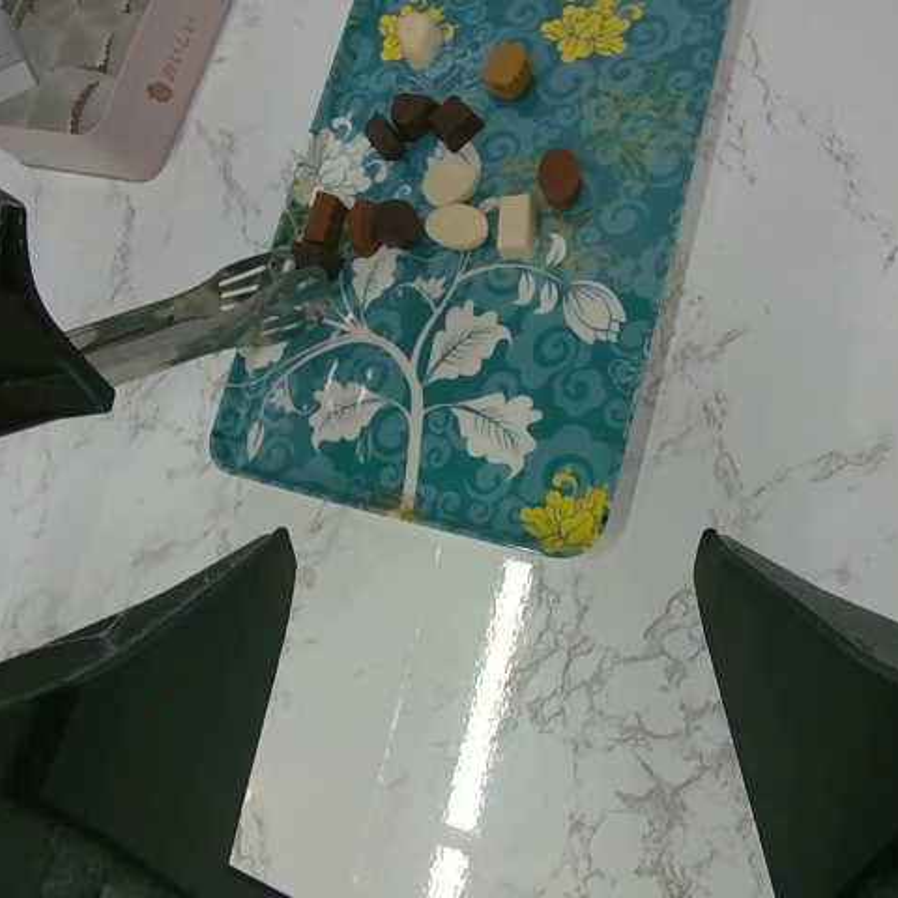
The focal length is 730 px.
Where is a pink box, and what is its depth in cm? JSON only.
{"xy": [126, 148], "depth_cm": 54.3}
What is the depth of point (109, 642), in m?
0.09
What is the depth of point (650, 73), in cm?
43.4
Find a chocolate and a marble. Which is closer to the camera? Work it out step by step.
Chocolate: at (414, 107), depth ≈ 46.9 cm
Marble: at (870, 403), depth ≈ 35.5 cm
Comparison: 35.5 < 46.9
Closer to the camera: marble
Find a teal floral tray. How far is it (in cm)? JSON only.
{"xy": [459, 397], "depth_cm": 42.8}
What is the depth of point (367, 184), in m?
0.49
